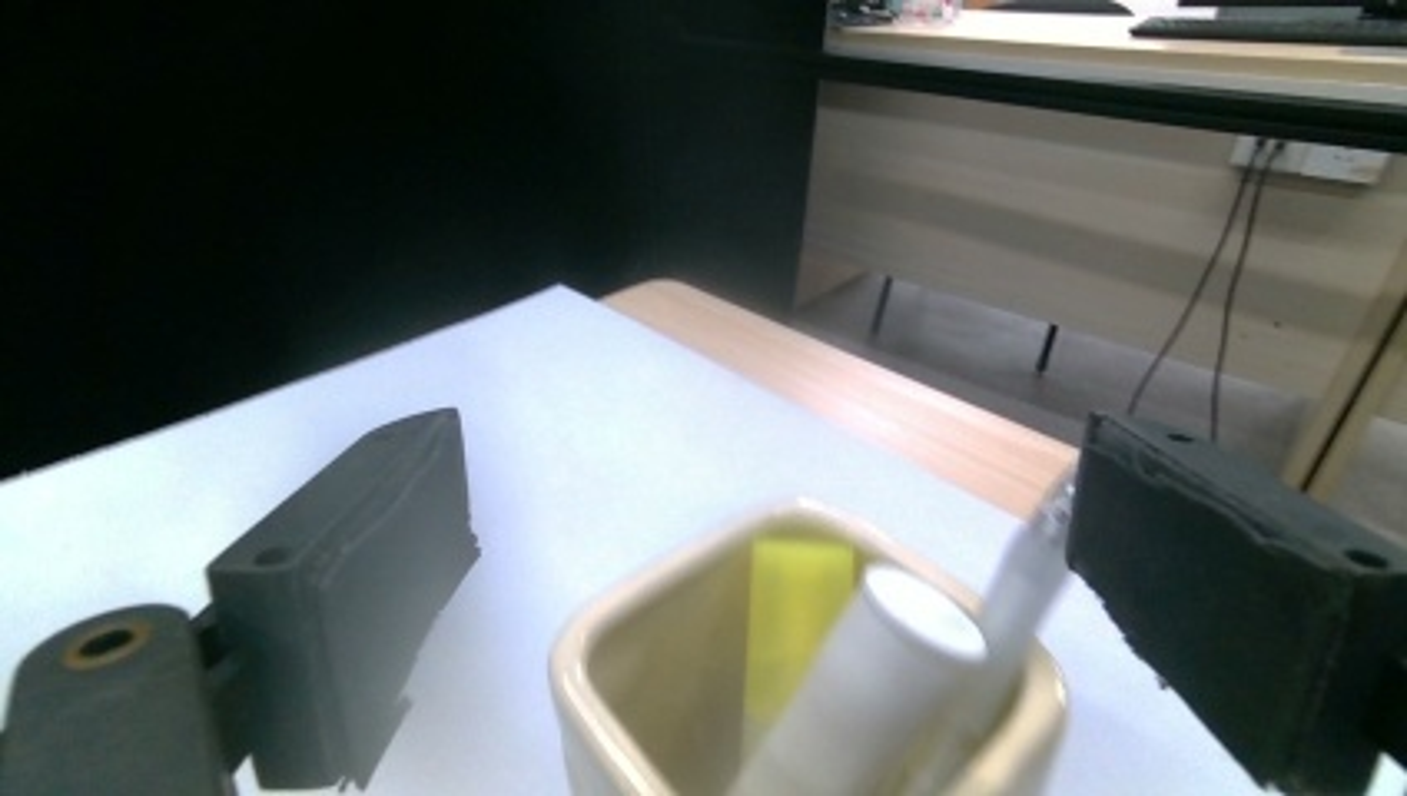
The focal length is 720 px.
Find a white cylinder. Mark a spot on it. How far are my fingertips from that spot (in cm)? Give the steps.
Where the fingertips would meet: pixel (759, 439), depth ≈ 11.2 cm
White cylinder: pixel (900, 651), depth ≈ 12.5 cm
Forward = object depth - fingertip depth = 12.5 - 11.2 = 1.3 cm
Right of the fingertips ≈ 2.6 cm
Down from the fingertips ≈ 3.8 cm
Distance = √(forward² + right² + down²) = √(1.3² + 2.6² + 3.8²) = 4.8 cm
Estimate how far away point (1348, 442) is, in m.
1.132
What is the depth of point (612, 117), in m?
0.863
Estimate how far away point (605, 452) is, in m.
0.374
